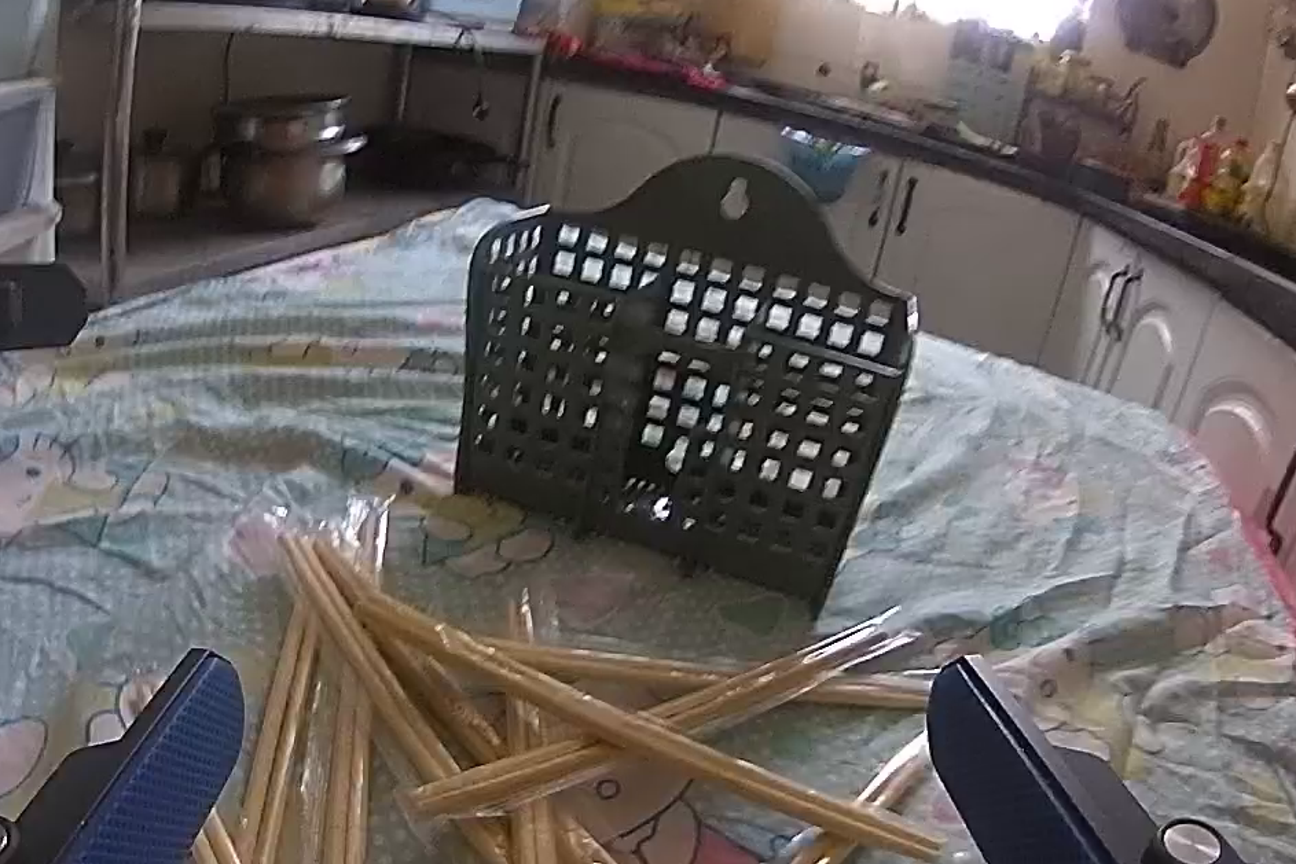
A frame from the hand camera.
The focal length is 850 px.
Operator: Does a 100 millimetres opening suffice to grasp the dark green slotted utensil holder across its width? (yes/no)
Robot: No.
